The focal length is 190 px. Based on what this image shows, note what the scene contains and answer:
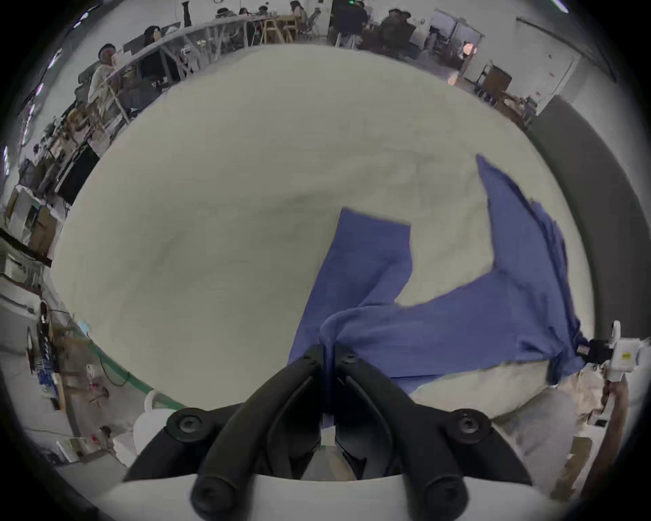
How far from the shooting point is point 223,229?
225 mm

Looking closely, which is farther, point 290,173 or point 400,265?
point 290,173

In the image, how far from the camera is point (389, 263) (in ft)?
0.65

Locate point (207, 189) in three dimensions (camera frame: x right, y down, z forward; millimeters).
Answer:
(-172, -104, 237)

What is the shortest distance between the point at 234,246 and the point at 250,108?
315mm

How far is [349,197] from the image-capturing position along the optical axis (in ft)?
0.81

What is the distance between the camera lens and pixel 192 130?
28.2 centimetres

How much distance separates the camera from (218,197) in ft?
0.77

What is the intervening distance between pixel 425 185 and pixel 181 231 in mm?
369

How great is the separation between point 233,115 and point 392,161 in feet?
1.09

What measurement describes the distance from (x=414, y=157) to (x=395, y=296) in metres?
0.25

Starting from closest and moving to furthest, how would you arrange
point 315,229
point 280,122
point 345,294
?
1. point 345,294
2. point 315,229
3. point 280,122

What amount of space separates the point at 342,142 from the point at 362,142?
1.35 inches

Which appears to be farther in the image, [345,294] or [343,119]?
[343,119]

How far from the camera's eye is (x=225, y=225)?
0.23 m

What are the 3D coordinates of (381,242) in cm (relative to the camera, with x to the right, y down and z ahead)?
(6.0, -1.9, 20.2)

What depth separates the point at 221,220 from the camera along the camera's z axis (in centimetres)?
22.8

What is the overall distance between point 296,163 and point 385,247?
0.575 feet

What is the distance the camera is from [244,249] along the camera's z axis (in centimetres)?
22.2

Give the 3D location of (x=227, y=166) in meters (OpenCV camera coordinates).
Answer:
(-0.151, -0.144, 0.250)

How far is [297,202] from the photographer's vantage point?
239 mm

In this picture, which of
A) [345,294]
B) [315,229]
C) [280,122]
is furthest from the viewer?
[280,122]

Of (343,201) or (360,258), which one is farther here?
(343,201)
